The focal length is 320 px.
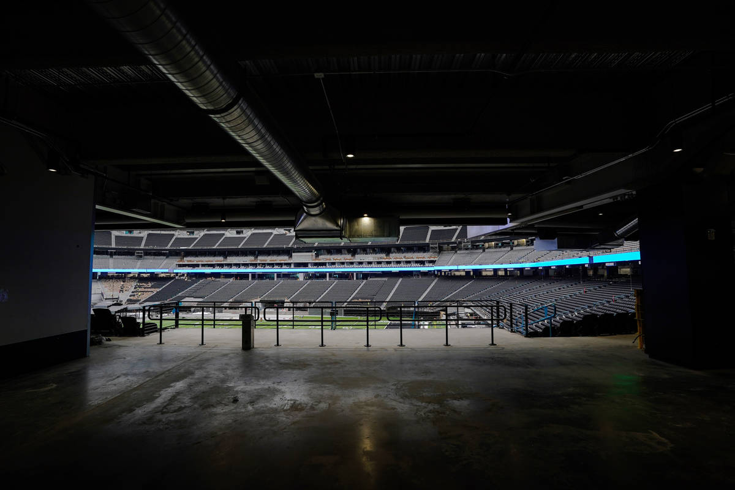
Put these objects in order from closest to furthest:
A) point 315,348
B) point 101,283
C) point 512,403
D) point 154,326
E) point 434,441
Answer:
point 434,441 < point 512,403 < point 315,348 < point 154,326 < point 101,283

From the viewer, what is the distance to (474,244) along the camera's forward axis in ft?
121

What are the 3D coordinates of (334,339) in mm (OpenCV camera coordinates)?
(-834, 2365, 8016)

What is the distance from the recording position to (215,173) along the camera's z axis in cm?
663

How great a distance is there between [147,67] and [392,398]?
4.95 m

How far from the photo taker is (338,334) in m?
8.70

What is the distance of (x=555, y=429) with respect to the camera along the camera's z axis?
10.5 feet

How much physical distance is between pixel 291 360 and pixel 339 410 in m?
2.57

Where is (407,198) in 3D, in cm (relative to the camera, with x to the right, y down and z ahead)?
(102, -121, 827)

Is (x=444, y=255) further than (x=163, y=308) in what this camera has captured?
Yes

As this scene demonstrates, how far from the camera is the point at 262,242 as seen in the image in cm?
4372

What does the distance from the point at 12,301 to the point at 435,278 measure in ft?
114

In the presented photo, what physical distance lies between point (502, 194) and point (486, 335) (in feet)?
12.1

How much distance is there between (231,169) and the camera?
6.07 meters

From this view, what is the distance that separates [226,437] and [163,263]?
159ft

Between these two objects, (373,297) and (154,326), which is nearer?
(154,326)

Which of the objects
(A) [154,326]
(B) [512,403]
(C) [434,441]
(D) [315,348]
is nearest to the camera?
(C) [434,441]

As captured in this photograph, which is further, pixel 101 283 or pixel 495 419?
pixel 101 283

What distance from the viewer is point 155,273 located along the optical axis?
144 feet

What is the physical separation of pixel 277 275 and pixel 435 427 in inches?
1668

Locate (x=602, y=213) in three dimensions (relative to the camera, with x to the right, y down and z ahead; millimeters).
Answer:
(6854, -920, 9359)

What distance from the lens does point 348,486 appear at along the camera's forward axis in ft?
7.62

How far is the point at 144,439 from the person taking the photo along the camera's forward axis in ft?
9.98
